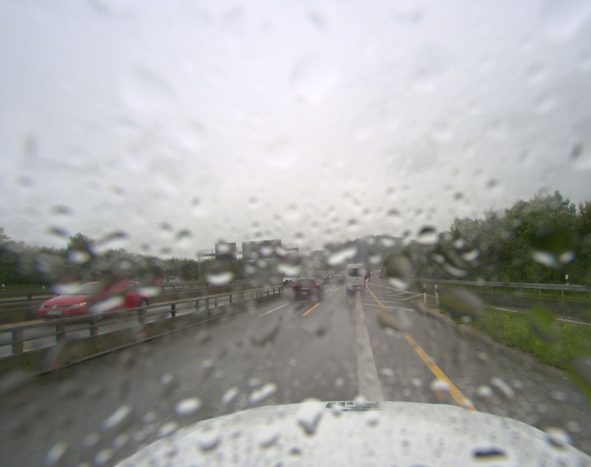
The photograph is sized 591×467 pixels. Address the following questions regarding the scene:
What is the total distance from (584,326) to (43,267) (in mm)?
54332

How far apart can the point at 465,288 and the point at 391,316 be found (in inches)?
894

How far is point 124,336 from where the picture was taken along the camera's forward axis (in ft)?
26.7

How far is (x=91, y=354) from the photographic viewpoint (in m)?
7.09

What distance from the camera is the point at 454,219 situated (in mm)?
45444

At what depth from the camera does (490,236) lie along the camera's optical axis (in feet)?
105

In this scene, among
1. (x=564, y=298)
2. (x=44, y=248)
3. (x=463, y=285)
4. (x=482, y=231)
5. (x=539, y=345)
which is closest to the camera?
(x=539, y=345)

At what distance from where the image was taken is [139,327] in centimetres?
865

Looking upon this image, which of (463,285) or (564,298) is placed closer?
(564,298)

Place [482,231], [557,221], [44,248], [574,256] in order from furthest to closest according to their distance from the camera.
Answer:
[44,248]
[482,231]
[557,221]
[574,256]

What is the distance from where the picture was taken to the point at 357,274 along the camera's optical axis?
31519 millimetres

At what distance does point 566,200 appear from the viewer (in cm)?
3285

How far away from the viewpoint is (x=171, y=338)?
9767 mm

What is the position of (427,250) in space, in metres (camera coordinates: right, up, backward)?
(22.84, -2.82, -54.58)

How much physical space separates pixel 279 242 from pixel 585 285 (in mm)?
64901

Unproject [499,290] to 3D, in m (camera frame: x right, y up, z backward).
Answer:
(16.06, -4.32, -23.78)

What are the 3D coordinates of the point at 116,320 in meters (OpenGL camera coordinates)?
(-3.81, -1.92, -7.92)

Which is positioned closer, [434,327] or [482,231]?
[434,327]

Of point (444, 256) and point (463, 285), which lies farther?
point (444, 256)

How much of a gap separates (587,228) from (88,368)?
84.9 feet

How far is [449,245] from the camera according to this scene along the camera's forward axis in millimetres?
42548

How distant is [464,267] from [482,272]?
2.28 meters

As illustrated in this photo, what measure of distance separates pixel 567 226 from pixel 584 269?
10.2ft
